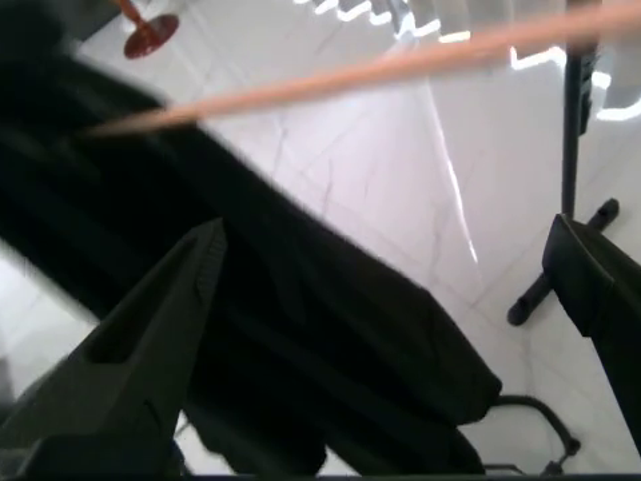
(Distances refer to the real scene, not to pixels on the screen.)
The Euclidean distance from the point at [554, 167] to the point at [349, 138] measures 2 feet.
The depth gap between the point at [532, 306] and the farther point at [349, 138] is 2 feet.
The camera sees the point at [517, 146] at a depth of 4 feet.
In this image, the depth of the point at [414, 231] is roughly 4 feet.
